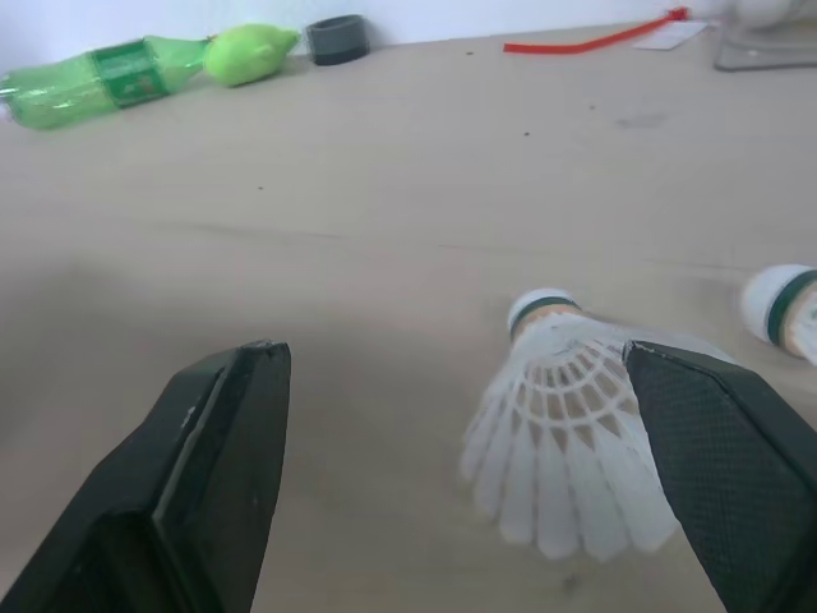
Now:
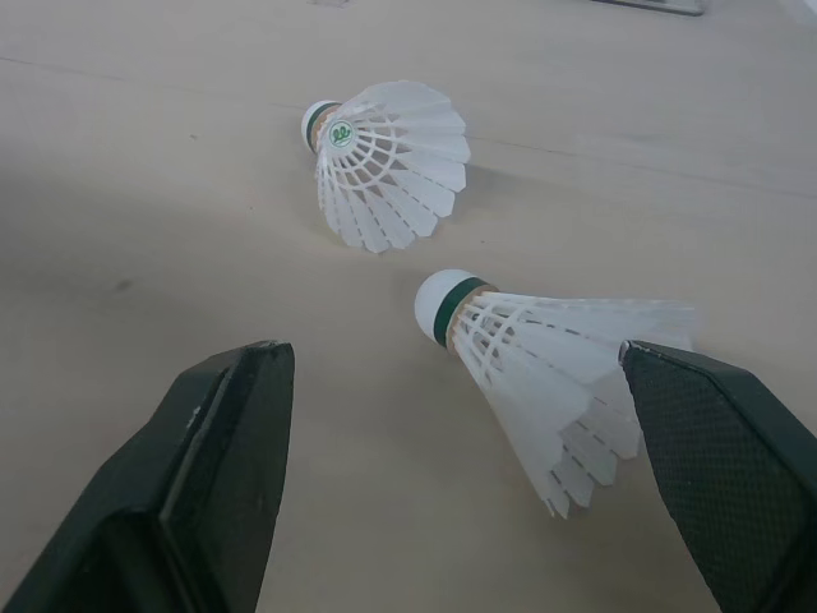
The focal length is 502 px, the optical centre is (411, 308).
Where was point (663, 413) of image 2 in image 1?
on the gripper
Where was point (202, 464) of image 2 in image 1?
on the gripper
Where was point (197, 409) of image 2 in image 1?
on the gripper
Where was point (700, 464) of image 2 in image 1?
on the gripper
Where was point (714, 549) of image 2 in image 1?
on the gripper
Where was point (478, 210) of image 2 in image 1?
out of view
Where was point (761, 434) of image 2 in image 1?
on the gripper
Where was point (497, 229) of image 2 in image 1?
out of view
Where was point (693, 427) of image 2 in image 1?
on the gripper
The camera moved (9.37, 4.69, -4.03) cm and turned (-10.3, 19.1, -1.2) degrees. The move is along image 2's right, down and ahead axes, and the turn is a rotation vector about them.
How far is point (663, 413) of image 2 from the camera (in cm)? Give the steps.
Match in image 1: it moves with the camera, so can't triangulate
Estimated depth ≈ 8.6 cm
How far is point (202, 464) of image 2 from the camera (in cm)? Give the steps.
Match in image 1: it moves with the camera, so can't triangulate
Estimated depth ≈ 5.9 cm
